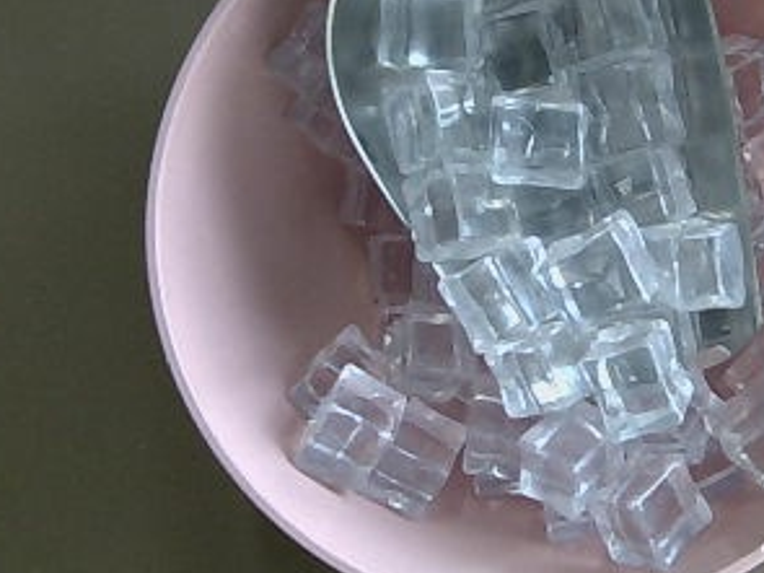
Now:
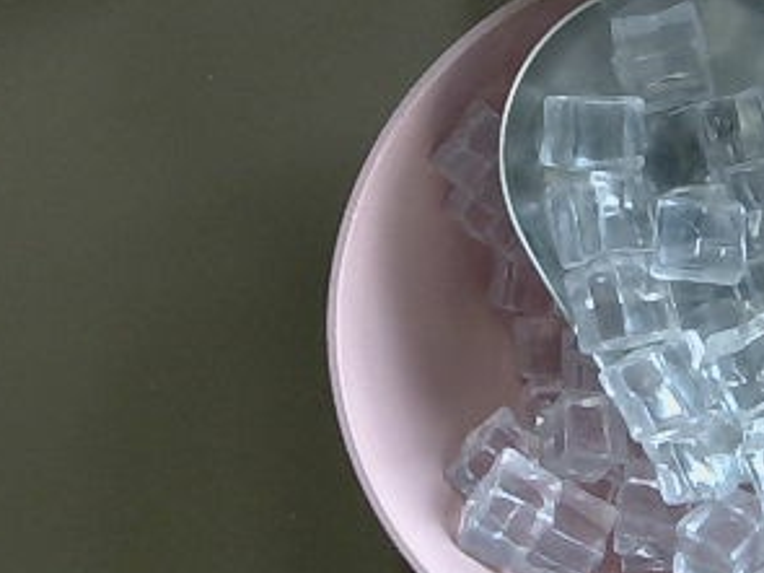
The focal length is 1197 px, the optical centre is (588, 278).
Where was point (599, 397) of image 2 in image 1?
[446, 312]
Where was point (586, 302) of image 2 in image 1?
[425, 208]
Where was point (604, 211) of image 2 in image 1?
[444, 114]
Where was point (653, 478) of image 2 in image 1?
[498, 392]
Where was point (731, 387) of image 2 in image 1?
[573, 295]
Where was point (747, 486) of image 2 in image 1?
[591, 398]
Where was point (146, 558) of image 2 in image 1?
out of view
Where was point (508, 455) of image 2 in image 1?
[349, 371]
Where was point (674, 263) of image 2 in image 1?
[512, 163]
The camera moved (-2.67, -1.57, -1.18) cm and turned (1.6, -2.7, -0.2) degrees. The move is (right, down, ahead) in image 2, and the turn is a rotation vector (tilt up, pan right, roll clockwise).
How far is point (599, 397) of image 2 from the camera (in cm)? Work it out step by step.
Same point in image 1: (446, 312)
Lens distortion: small
Without the rotation = (446, 312) rotated by (-1.6, 2.7, 0.2) degrees = (503, 345)
Disparity in x = 503 − 599 = -96 px
Pixels from centre = 503 − 588 = -85 px
Depth = (focal length × move right − pixels from centre × move ahead) / disparity = (1197 × (-2.67) − (-85) × (-1.18)) / (-96) = (-3195.99 − 100.3) / (-96) = -3296.29 / (-96) = 34.3 cm
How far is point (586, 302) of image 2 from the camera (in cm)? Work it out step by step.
Same point in image 1: (425, 208)
Lens distortion: small
Without the rotation = (425, 208) rotated by (-1.6, 2.7, 0.2) degrees = (482, 241)
Disparity in x = 482 − 586 = -104 px
Pixels from centre = 482 − 588 = -106 px
Depth = (focal length × move right − pixels from centre × move ahead) / disparity = (1197 × (-2.67) − (-106) × (-1.18)) / (-104) = (-3195.99 − 125.08) / (-104) = -3321.07 / (-104) = 31.9 cm
